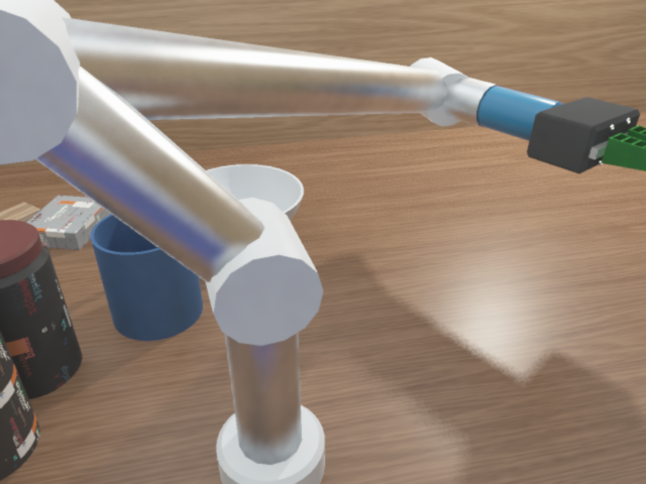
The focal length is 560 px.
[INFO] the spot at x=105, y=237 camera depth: 540 mm
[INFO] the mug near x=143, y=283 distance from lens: 502 mm
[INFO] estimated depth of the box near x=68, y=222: 680 mm
